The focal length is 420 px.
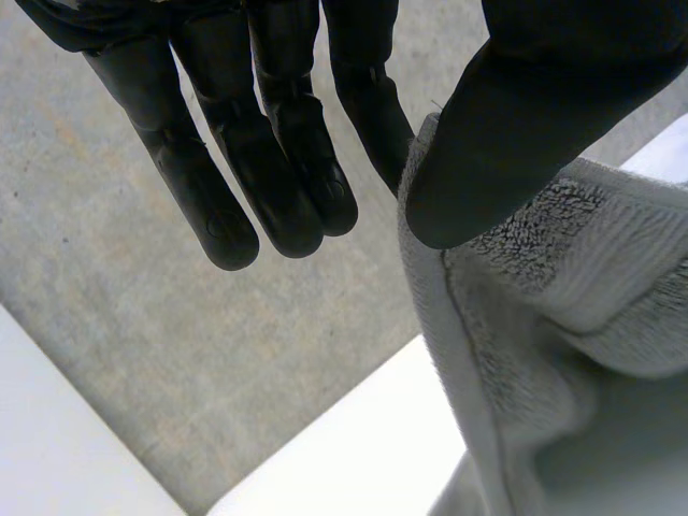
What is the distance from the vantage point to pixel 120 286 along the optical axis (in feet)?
2.131

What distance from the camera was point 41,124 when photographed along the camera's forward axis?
62.2cm

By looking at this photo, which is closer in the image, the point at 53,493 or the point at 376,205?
the point at 53,493

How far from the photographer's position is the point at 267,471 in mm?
661

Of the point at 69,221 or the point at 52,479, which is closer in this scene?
the point at 52,479

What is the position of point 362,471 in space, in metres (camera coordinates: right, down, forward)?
(0.022, 0.259, 0.518)

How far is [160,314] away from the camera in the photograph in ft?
2.173

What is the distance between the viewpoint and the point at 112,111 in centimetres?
64.1

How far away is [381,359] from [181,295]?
0.350 m

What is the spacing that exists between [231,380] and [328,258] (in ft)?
0.835

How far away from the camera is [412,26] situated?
0.739 metres

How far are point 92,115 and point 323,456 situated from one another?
0.612 metres

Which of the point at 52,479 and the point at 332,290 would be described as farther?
the point at 332,290

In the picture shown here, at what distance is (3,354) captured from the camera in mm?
538

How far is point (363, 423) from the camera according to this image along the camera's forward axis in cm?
61.2

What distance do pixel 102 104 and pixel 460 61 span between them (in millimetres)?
604

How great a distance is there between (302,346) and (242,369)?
10.4cm

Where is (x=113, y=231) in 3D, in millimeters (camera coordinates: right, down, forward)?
(-356, -46, 646)

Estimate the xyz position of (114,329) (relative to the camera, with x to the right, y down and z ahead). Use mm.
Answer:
(-357, 105, 649)

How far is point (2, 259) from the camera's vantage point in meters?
0.615

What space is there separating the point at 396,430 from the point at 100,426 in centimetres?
43.6
